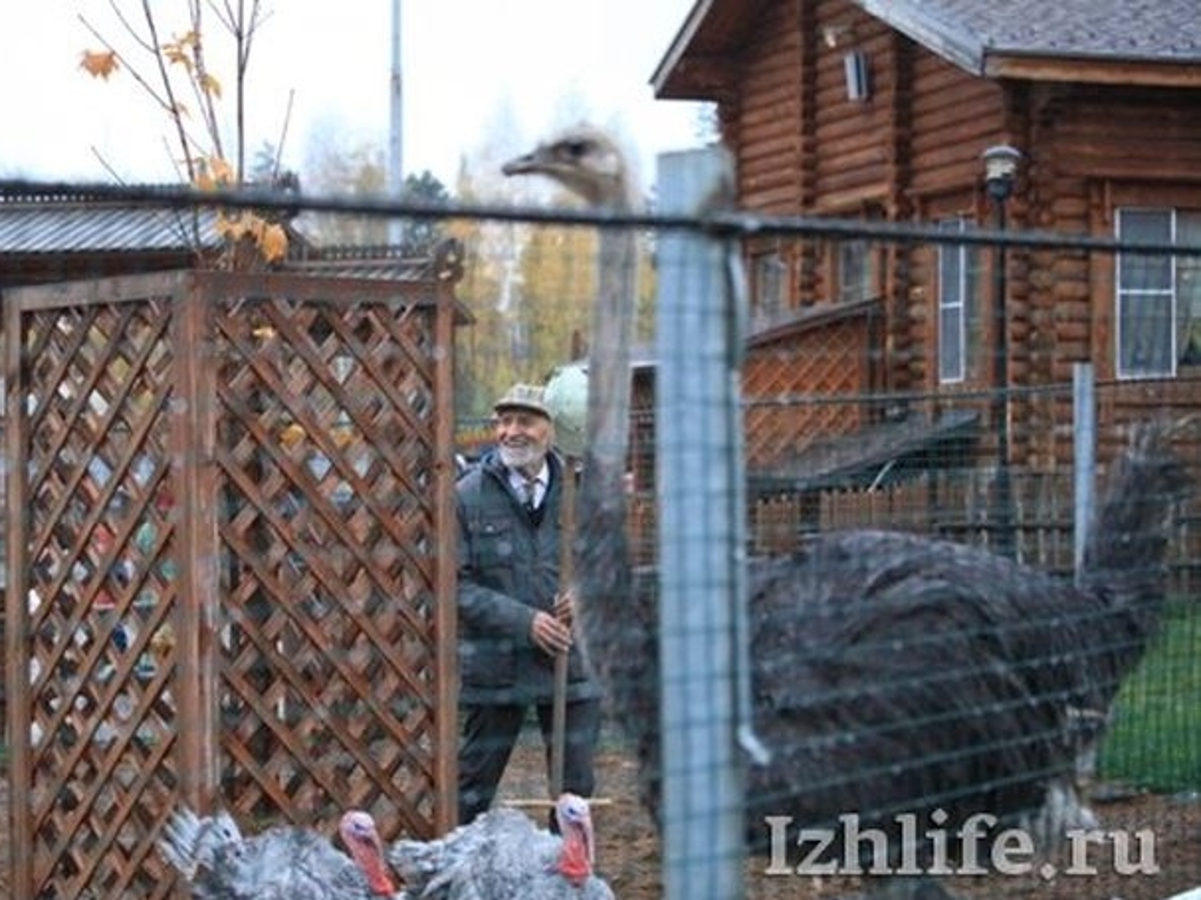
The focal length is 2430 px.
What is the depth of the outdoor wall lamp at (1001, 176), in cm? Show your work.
Endpoints: (1002, 143), (1002, 203)
Real span ≈ 37.1 cm
Span in pixels = 203 - 143 = 60 px
Distance from the camera = focal length × real span / span in pixels = 2430 × 37.1 / 60 = 1502.5 cm
